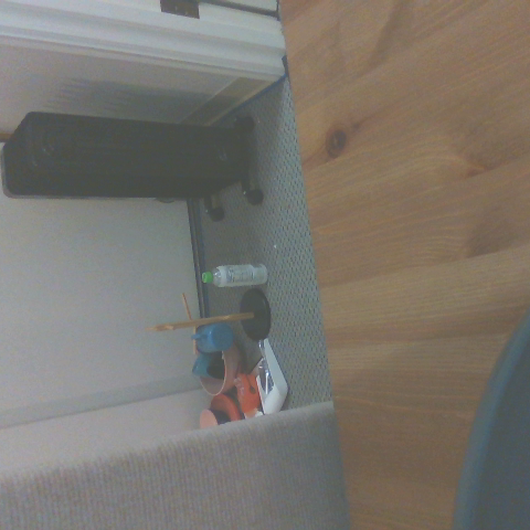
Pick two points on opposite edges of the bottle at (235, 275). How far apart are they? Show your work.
True size ≈ 15.5 cm
Endpoints: (202, 278), (267, 274)
Apparent size = √((267 − 202)² + (278 − 274)²) = 65 px
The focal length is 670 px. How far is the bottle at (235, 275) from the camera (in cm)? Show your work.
Depth = focal length × true size / apparent size = 670 × 15.5 / 65 = 159.8 cm
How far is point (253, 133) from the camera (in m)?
1.567
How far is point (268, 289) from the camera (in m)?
1.526
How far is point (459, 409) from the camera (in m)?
0.382
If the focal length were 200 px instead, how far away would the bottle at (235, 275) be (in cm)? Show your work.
Depth = focal length × true size / apparent size = 200 × 15.5 / 65 = 47.7 cm
